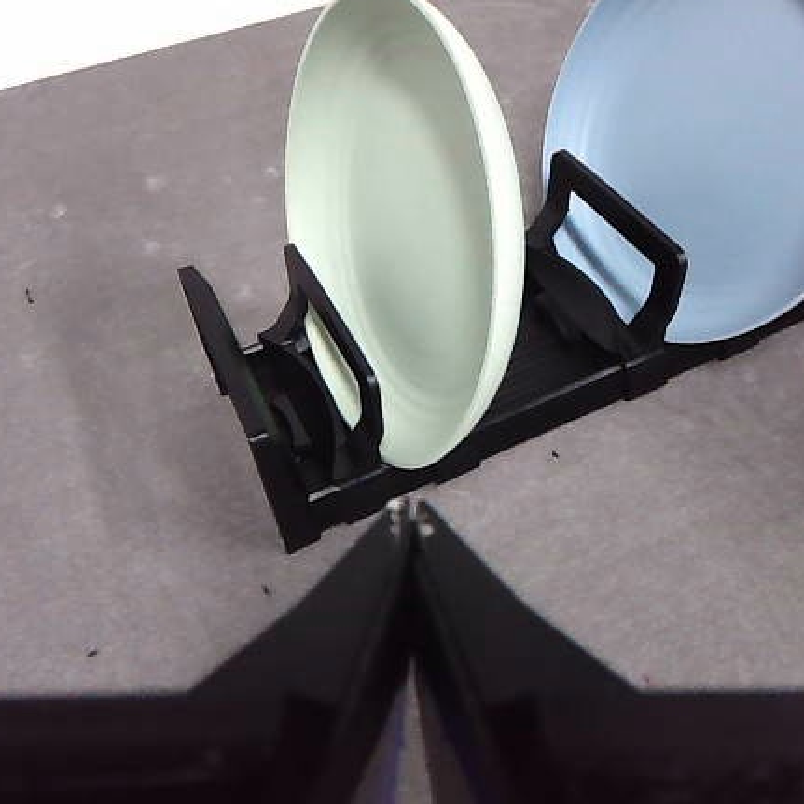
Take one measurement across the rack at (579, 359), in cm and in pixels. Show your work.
Physical span ≈ 13.4 cm
Edges: (561, 151), (660, 384)
Span in the image = √((660 − 561)² + (384 − 151)²) = 253 px
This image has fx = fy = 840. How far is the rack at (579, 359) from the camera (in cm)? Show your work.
Depth = focal length × physical span / span in the image = 840 × 13.4 / 253 = 44.5 cm
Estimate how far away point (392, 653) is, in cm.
10.4
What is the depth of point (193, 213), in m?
0.577
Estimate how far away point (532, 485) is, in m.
0.399
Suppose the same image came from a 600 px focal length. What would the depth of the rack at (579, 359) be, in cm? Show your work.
Depth = focal length × physical span / span in the image = 600 × 13.4 / 253 = 31.8 cm
